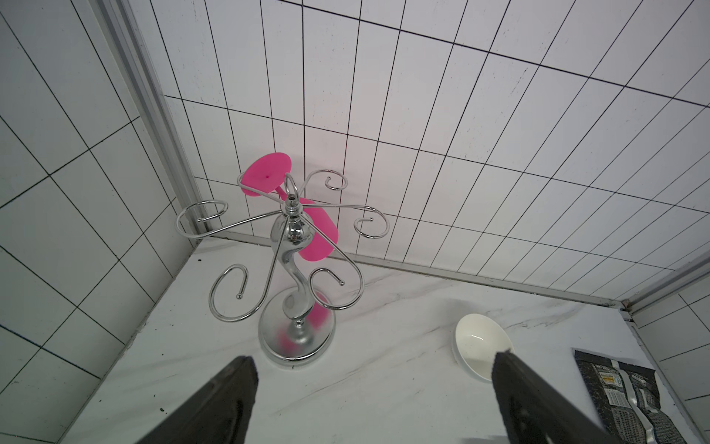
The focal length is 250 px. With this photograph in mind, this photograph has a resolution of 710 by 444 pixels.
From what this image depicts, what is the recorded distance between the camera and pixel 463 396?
46.7 cm

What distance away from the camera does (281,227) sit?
29.1 centimetres

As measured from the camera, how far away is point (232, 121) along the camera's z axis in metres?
0.447

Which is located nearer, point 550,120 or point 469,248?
point 550,120

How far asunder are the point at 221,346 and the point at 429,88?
548mm

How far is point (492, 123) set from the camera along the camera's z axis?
421 millimetres

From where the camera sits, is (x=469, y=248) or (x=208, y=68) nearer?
(x=208, y=68)

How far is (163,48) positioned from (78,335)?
0.423 m

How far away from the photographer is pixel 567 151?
445 millimetres

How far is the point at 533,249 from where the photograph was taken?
609mm

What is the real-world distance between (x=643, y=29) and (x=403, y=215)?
0.431 m

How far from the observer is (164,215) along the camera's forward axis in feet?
1.641

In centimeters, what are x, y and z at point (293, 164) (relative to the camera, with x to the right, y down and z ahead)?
(-14.2, -10.9, 49.5)

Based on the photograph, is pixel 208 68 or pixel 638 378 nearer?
pixel 208 68

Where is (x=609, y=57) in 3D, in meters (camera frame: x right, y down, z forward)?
(0.345, -0.219, 0.351)

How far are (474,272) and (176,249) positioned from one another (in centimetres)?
73.0

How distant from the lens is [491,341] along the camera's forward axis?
1.698ft
